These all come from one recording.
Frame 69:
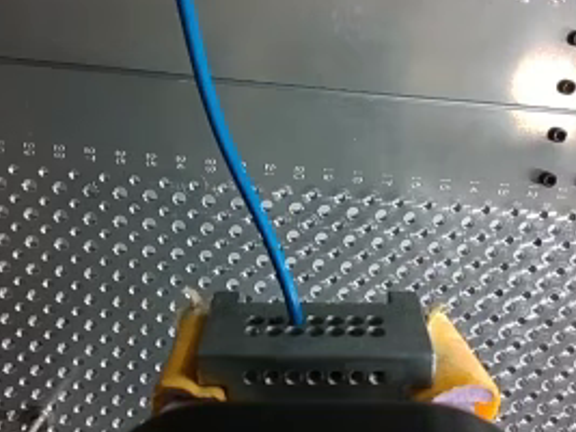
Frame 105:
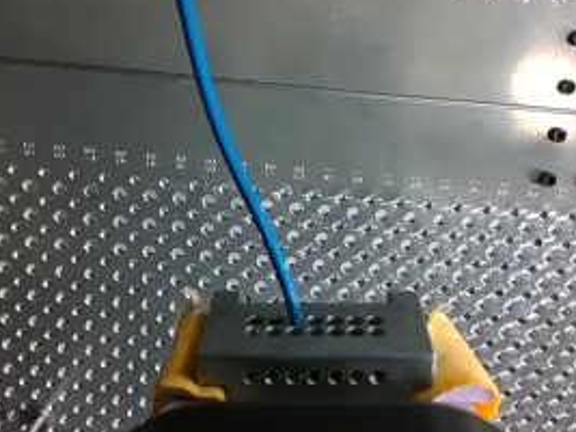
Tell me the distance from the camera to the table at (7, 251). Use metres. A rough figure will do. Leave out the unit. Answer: 0.46
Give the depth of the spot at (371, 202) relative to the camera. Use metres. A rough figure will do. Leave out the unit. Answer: 0.45
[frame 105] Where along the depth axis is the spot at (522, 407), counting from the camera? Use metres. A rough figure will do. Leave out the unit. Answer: 0.49
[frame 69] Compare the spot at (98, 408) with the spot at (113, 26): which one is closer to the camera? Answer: spot at (113, 26)
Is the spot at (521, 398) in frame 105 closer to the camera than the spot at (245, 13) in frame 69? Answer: nope
